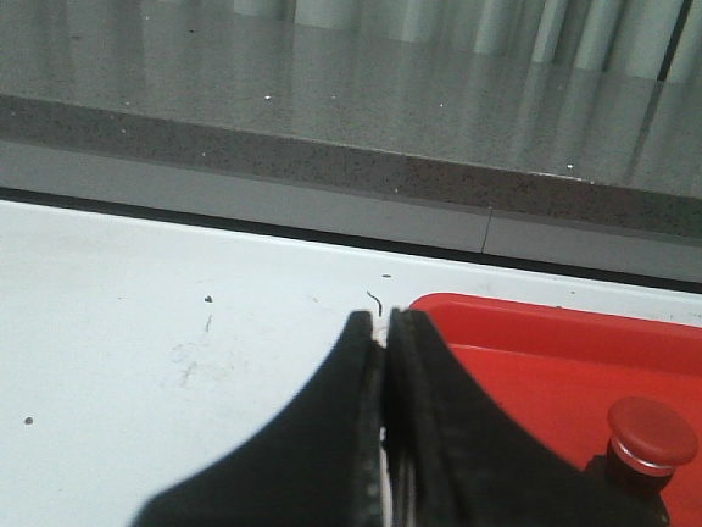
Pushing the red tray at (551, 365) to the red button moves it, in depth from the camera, closer
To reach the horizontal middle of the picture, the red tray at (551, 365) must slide left.
